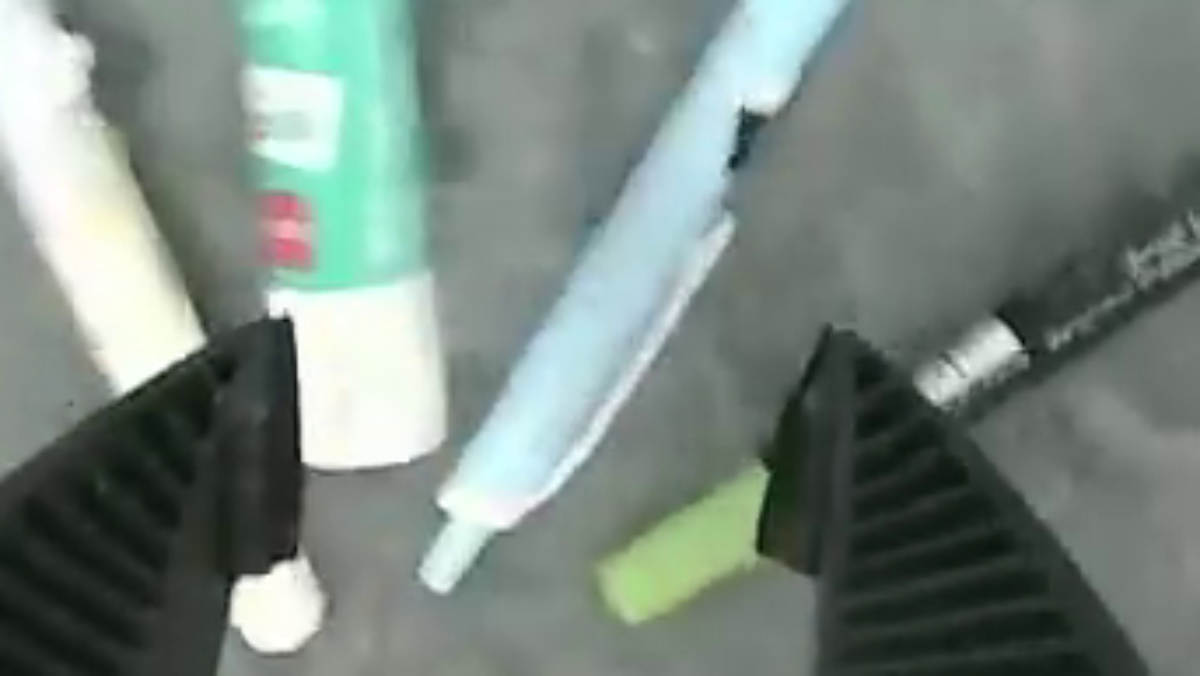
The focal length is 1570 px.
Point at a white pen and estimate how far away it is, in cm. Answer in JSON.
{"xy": [8, 36], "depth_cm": 18.7}
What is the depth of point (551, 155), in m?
0.199
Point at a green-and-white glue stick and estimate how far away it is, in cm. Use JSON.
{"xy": [327, 92], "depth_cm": 18.2}
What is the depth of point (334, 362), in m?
0.185
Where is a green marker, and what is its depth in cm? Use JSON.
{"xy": [1110, 306], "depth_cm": 20.4}
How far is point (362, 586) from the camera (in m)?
0.205
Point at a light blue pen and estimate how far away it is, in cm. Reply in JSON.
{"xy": [760, 92], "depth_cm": 19.8}
